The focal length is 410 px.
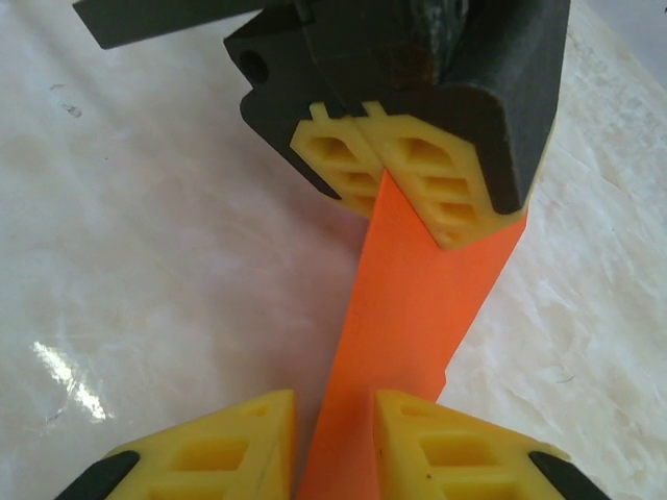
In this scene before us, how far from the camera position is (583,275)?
22.9 cm

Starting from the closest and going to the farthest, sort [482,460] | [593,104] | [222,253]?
[482,460]
[222,253]
[593,104]

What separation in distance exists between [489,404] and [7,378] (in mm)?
154

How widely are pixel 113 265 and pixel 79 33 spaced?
0.087 metres

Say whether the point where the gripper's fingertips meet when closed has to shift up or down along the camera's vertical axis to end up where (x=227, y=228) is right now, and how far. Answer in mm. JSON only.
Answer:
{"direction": "up", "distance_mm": 44}

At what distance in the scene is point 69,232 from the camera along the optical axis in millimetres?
114

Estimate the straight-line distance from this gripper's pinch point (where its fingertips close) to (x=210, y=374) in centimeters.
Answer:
4.3

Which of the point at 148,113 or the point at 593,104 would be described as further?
the point at 593,104

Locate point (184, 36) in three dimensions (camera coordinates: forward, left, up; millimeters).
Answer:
(163, 60, 87)

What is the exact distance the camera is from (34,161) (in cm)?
11.7

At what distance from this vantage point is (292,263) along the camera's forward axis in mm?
143

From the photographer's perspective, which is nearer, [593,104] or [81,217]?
[81,217]

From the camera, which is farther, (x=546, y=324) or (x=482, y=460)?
(x=546, y=324)

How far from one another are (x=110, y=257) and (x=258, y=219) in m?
0.049

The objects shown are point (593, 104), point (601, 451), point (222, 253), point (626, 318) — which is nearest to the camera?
point (222, 253)

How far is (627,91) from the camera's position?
406 millimetres

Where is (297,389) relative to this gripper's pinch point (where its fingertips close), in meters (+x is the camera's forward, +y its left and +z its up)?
(0.033, 0.012, -0.006)

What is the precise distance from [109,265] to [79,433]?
4.4 cm

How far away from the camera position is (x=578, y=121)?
31.6 cm

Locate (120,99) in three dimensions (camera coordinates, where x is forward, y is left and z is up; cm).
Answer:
(13.8, 7.3, 5.3)

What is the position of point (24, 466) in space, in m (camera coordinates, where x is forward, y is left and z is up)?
(0.091, 0.069, -0.047)

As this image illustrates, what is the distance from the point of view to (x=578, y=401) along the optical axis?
18.4 cm

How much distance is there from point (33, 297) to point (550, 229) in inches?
9.43

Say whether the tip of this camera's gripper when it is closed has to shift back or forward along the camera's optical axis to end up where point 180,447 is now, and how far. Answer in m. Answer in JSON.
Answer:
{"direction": "back", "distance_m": 0.027}

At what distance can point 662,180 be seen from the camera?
0.350 meters

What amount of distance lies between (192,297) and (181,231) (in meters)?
0.022

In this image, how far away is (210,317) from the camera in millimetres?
123
